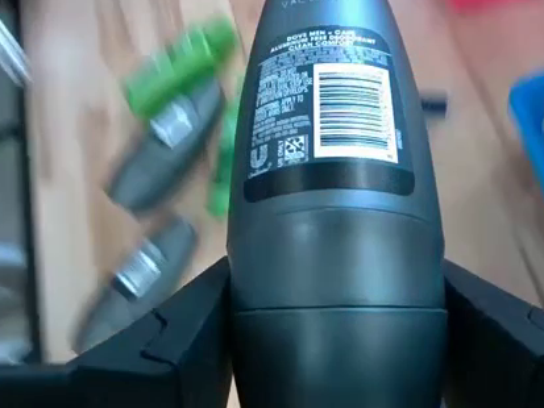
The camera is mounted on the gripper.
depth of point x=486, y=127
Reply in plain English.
The range from the camera to point x=486, y=127 is 24 centimetres.
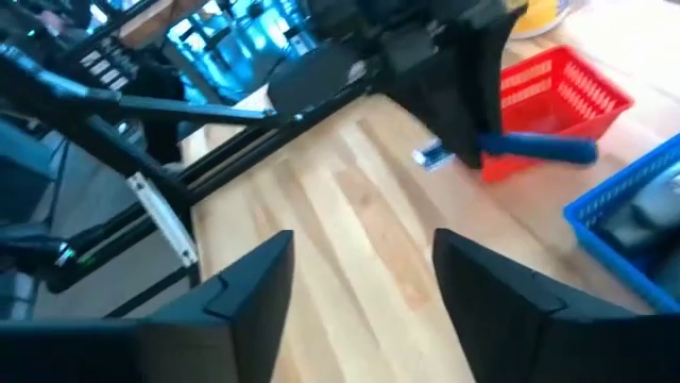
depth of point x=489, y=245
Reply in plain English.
The range from the camera to point x=489, y=245 is 35 centimetres.
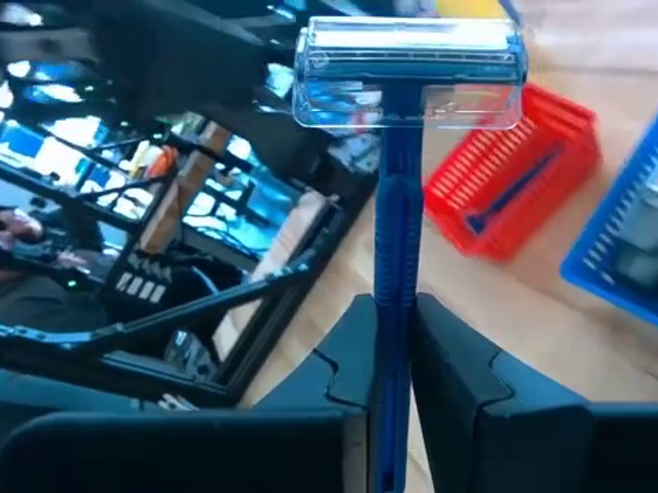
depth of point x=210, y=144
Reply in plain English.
The range from the camera to point x=210, y=144 is 156 centimetres.
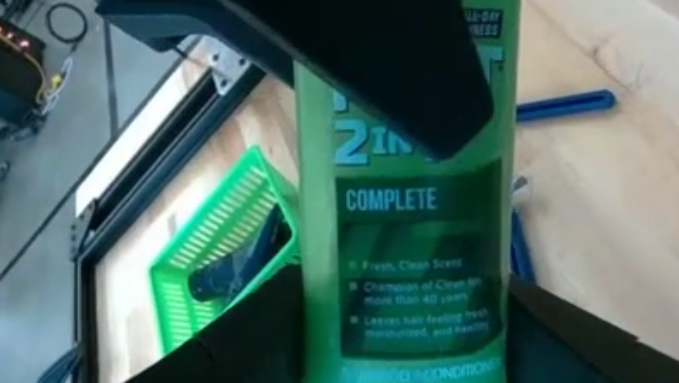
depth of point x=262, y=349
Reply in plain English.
The range from the camera to point x=262, y=349 is 7 centimetres.
